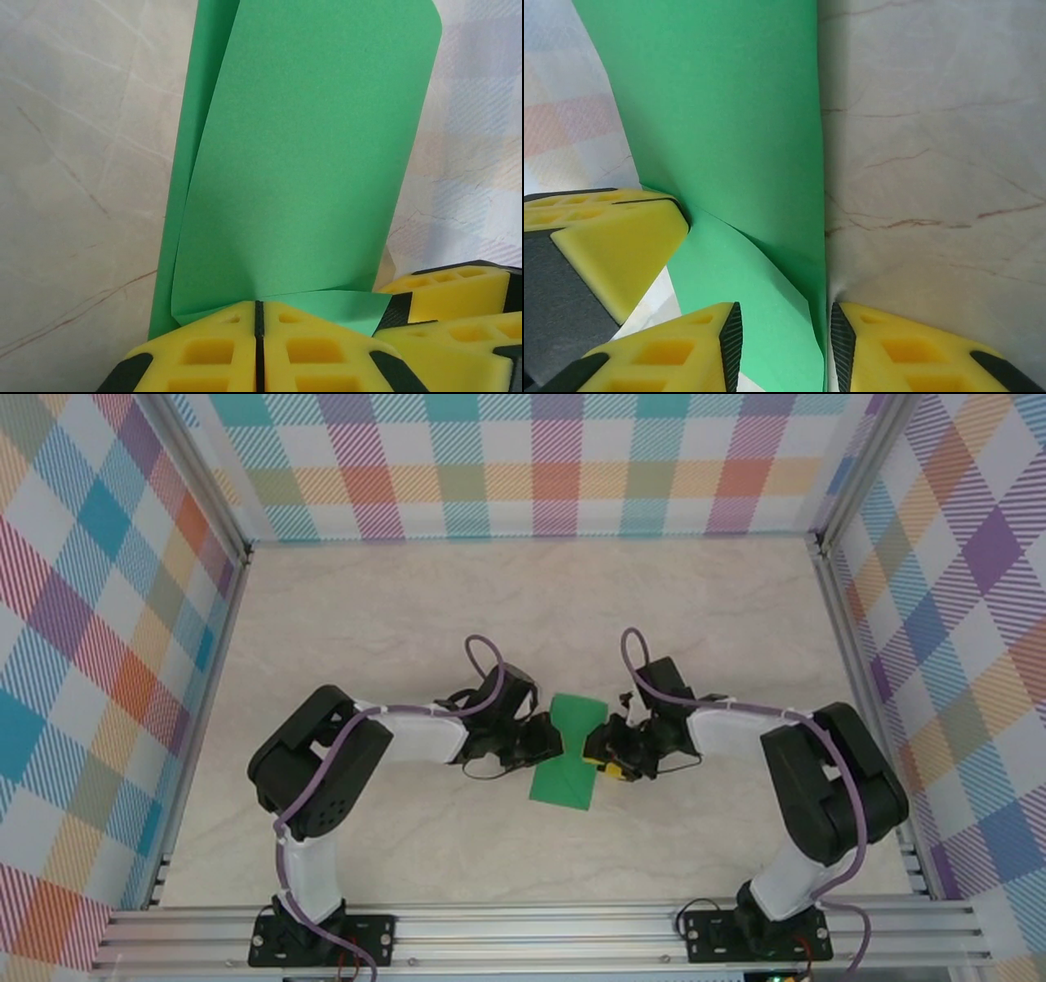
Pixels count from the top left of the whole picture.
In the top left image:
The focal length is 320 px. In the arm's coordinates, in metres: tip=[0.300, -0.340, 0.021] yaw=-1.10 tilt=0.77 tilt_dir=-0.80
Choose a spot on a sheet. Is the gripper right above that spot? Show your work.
Sheet: at (310, 147)
Spot straight below the gripper: (254, 315)
Error right in the picture ≈ 0.020 m
Error up in the picture ≈ 0.047 m
Picture right, in the arm's axes = (cos(yaw), sin(yaw)) = (cos(-1.10), sin(-1.10)) = (0.454, -0.891)
Picture up, in the arm's axes = (-sin(yaw), cos(yaw)) = (0.891, 0.454)
Move = error right × picture right + error up × picture up = 0.020 × (0.454, -0.891) + 0.047 × (0.891, 0.454) = (0.051, 0.004) m
Target = tip + move = (0.300, -0.340) + (0.051, 0.004) = (0.351, -0.336) m
Distance to move = √(0.051² + 0.004²) = 0.051 m
Lined up (within 0.02 m)? 0.051 ≥ 0.02, so no
